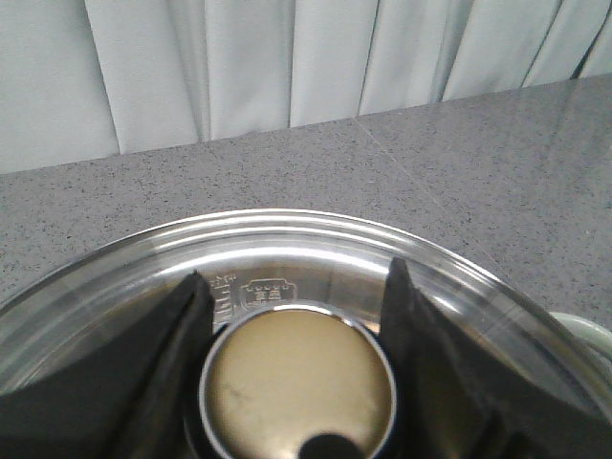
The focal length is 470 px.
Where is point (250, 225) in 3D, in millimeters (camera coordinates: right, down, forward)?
(-24, 7, 201)

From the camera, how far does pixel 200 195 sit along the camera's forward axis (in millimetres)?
447

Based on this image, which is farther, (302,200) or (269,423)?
(302,200)

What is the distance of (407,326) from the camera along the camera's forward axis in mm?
103

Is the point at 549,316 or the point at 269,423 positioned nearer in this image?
the point at 269,423

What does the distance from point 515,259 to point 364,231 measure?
0.257 m

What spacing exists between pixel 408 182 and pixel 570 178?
17.9cm

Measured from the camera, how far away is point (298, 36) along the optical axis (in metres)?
0.490

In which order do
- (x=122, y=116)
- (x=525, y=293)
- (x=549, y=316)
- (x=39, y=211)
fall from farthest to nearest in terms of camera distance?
(x=122, y=116) > (x=39, y=211) > (x=525, y=293) > (x=549, y=316)

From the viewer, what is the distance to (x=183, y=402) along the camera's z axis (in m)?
0.092

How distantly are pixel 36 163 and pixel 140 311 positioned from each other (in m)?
0.355

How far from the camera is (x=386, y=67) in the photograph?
21.98 inches

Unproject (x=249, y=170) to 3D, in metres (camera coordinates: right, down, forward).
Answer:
(-0.060, -0.039, 0.484)

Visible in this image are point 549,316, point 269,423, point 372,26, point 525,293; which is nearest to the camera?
point 269,423

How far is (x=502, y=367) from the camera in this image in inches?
3.20

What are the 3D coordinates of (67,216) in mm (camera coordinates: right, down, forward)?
(-209, 7, 413)

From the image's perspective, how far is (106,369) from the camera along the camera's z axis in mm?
74

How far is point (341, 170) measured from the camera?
1.621ft

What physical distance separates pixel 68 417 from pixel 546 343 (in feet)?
0.519

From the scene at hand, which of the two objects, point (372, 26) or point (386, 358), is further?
point (372, 26)

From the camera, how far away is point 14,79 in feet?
1.315

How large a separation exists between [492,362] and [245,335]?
0.050m
